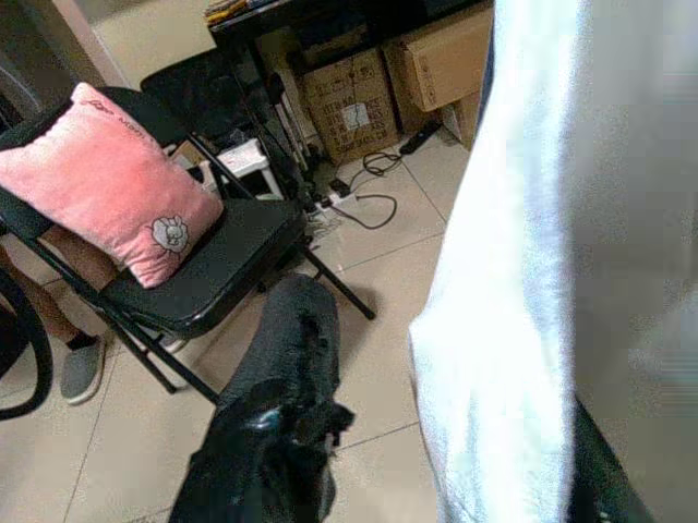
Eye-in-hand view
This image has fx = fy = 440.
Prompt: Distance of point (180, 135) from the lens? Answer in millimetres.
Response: ~1026mm.

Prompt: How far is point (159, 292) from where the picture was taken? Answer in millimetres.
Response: ~870mm.

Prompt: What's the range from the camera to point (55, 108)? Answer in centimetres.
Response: ~86.9cm.

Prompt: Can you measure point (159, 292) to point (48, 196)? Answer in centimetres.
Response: ~26.3cm.

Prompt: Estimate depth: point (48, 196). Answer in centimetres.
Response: ~80.0cm.

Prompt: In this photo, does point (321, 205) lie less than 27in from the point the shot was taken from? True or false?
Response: False.

